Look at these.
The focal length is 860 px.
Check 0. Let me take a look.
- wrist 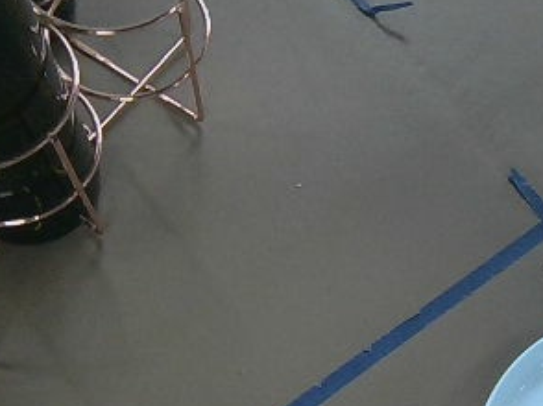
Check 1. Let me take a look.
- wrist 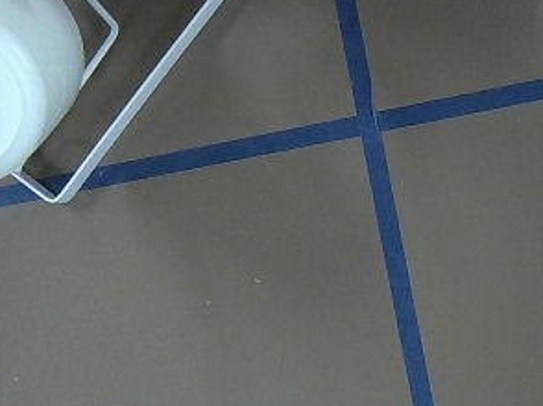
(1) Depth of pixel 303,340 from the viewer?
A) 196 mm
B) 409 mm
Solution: B
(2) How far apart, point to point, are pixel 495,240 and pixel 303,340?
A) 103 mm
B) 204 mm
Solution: A
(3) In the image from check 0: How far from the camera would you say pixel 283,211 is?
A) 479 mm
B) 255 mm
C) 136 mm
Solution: A
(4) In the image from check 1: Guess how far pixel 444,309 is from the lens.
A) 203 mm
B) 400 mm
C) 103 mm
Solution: B
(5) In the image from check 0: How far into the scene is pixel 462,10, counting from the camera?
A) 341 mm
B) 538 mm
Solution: B
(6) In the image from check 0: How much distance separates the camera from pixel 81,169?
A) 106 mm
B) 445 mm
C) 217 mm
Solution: B
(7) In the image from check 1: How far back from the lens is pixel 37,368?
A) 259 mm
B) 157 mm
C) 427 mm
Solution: C
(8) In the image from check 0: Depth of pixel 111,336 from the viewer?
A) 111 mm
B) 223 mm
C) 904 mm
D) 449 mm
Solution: D
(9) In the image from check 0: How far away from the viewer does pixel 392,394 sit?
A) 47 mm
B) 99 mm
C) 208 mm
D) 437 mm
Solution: D
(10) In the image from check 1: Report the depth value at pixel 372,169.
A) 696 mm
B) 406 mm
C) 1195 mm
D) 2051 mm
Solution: B
